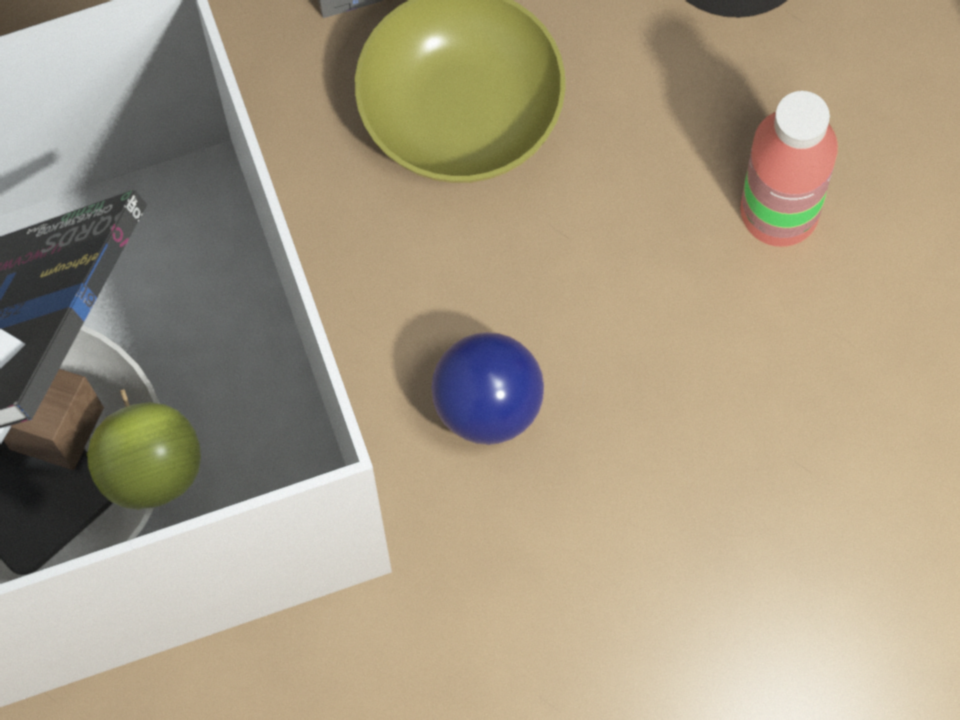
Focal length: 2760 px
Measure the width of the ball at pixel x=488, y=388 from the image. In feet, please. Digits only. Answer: 0.2
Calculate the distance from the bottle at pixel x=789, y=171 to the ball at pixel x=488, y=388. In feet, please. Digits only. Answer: 0.7
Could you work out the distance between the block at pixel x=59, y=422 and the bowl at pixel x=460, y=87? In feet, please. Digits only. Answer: 1.2
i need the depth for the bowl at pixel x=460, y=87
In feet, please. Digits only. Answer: 5.7
